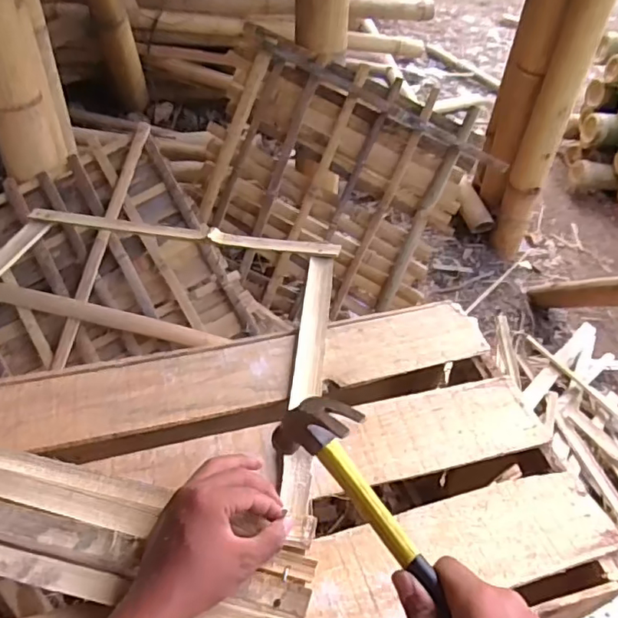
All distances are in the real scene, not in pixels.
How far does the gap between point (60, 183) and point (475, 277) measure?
900mm

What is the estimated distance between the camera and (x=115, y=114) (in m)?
1.670

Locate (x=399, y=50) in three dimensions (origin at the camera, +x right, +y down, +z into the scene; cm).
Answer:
(27.0, -76.8, 166.9)

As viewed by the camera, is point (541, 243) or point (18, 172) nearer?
point (18, 172)

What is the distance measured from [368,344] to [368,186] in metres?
0.494

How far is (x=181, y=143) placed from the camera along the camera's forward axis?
4.559 feet

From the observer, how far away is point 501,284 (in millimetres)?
1306

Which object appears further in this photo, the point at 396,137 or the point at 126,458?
the point at 396,137

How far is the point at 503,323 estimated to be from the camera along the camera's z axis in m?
1.120

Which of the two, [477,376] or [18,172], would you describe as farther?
[18,172]

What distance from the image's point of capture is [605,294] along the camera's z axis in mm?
1012

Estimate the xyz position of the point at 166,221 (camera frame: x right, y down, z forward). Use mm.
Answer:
(-256, -156, 1006)

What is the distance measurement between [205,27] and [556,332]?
1245 mm

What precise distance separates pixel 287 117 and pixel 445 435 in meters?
0.749

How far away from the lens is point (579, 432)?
100.7 centimetres

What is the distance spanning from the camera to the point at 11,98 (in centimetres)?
90.8

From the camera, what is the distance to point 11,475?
51.9 centimetres

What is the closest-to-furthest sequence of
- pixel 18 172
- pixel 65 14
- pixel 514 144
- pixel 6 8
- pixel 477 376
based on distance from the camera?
1. pixel 477 376
2. pixel 6 8
3. pixel 18 172
4. pixel 514 144
5. pixel 65 14

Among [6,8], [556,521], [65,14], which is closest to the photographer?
[556,521]

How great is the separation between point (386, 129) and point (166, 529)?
0.826m

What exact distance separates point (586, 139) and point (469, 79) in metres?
0.748

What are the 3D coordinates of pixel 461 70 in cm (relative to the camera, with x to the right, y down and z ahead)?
(62.9, -97.9, 231.4)

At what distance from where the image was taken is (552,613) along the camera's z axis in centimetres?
51.0
